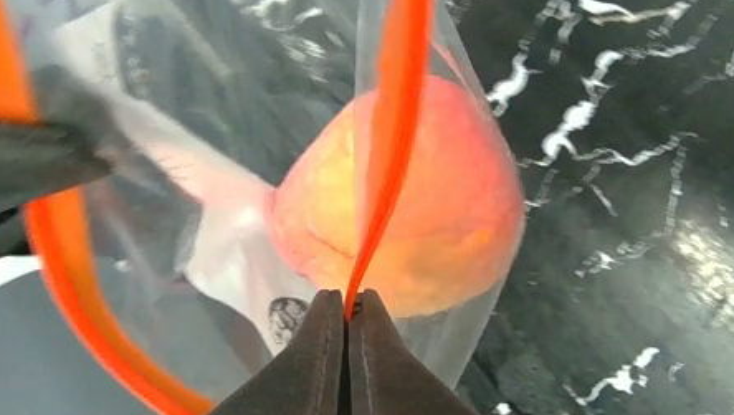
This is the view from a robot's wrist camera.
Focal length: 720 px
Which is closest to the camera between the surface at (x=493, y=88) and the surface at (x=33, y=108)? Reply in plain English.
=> the surface at (x=33, y=108)
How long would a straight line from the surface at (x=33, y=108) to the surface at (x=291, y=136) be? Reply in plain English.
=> About 28.5 cm.
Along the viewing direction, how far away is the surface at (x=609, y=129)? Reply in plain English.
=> Around 30.7 cm.
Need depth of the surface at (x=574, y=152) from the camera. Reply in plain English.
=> Around 31.6 cm.
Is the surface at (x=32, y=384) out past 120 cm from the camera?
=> no
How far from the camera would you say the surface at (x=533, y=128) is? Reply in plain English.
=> Maybe 32.5 cm.
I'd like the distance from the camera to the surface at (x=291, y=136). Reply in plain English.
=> The camera is 40.0 cm from the surface at (x=291, y=136).
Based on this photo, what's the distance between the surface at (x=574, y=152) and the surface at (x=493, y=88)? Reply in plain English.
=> approx 4.8 cm
